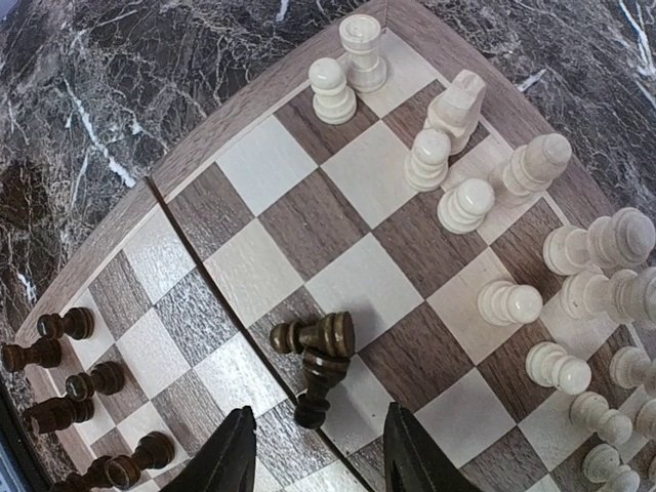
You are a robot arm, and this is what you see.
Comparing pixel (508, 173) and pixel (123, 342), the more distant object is pixel (123, 342).
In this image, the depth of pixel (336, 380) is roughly 10.9 cm.
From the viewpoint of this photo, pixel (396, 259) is 11.9 cm away.
